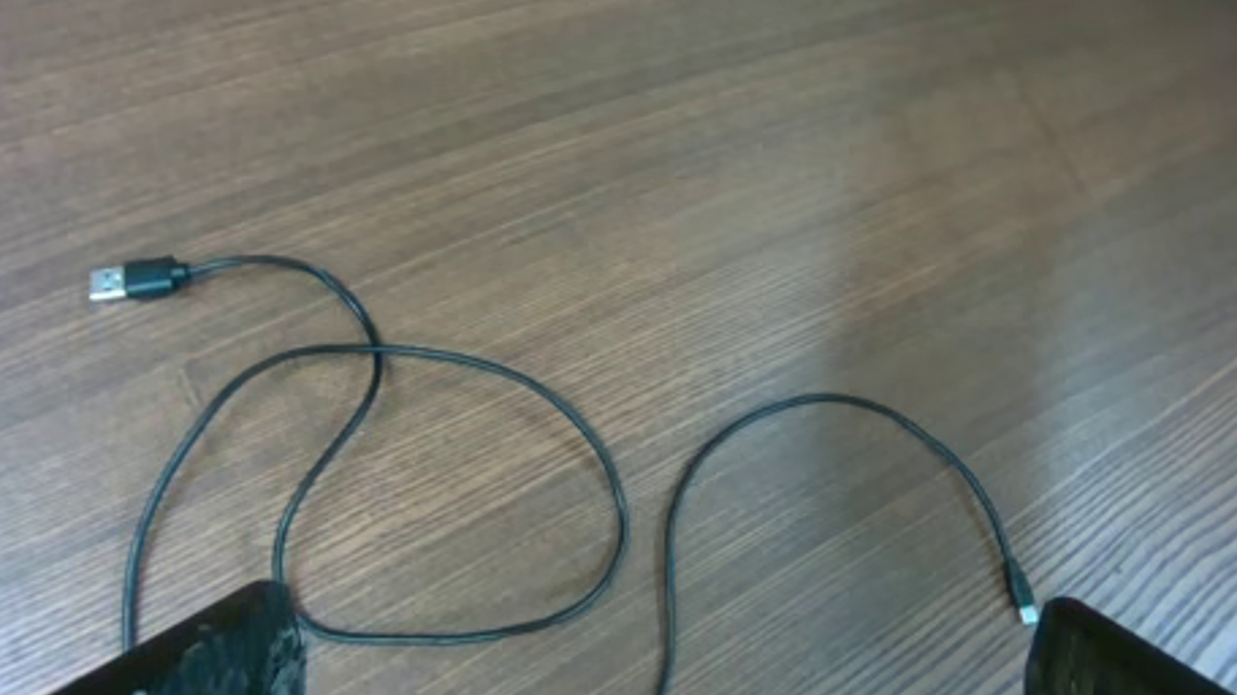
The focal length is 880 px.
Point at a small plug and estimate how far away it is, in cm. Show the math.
Pixel: (142, 280)
Opposite edges: (89, 282), (190, 276)
Span in pixels = sqrt((190 - 89)**2 + (282 - 276)**2) = 101 px
Actual span ~ 3.6 cm
Distance from the camera = focal length * actual span / span in pixels = 880 * 3.6 / 101 = 31.4 cm
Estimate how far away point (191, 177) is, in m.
0.36
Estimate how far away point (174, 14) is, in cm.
38.2
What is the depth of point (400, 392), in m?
0.35
